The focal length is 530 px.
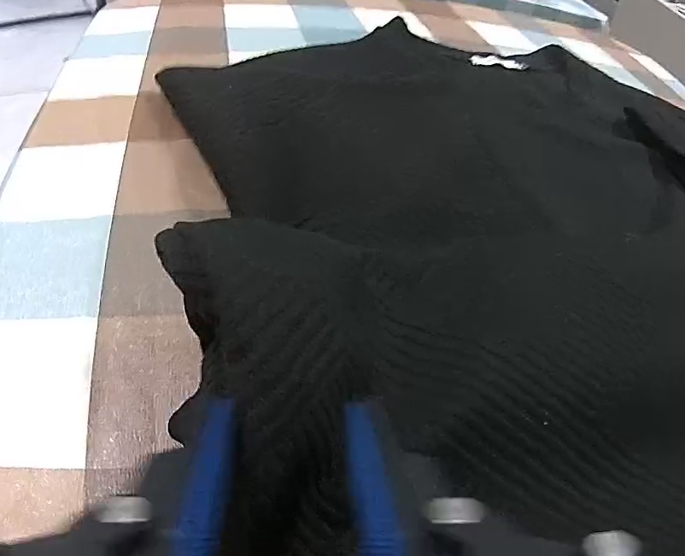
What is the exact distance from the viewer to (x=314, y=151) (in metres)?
0.266

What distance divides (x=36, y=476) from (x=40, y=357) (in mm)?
51

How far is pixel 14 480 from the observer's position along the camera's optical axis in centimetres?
14.3

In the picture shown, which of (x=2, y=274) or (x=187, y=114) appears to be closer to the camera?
(x=2, y=274)

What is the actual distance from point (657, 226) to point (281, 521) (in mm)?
280

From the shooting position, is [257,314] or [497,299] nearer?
[257,314]

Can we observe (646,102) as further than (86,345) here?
Yes

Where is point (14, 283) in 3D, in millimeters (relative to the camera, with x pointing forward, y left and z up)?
(200, 144, -3)

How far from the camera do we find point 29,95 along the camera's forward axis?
3.915ft

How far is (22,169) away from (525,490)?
292mm

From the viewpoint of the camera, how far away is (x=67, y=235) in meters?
0.225

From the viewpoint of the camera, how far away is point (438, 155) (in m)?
0.283

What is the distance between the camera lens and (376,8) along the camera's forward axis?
51.1 centimetres

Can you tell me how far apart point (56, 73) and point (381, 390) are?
1.540 metres

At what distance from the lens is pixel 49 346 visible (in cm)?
18.3

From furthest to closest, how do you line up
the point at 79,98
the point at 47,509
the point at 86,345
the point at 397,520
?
the point at 79,98
the point at 86,345
the point at 47,509
the point at 397,520

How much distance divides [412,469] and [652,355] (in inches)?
5.30

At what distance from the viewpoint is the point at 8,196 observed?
238mm

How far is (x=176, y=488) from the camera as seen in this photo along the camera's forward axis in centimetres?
8.5

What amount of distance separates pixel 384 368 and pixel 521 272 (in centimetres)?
7.1

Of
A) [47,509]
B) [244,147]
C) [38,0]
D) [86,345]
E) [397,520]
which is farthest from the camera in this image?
[38,0]

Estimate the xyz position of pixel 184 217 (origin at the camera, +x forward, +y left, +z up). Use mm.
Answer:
(242, 75, 29)

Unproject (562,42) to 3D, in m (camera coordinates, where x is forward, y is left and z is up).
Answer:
(0.546, -0.269, 0.278)
